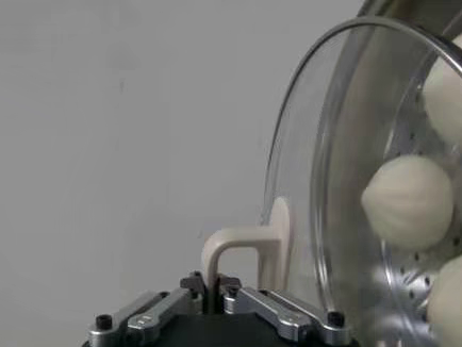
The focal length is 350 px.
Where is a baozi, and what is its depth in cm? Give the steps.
Pixel: (408, 200)
Edges: (385, 240), (436, 164)
Size in the image = √((436 − 385)² + (240 − 164)²) = 92 px
Real size ≈ 7.0 cm
Depth = focal length × real size / size in the image = 350 × 7.0 / 92 = 26.6 cm
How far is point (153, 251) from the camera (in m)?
0.56
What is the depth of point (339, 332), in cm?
15.1
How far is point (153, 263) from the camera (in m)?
0.56
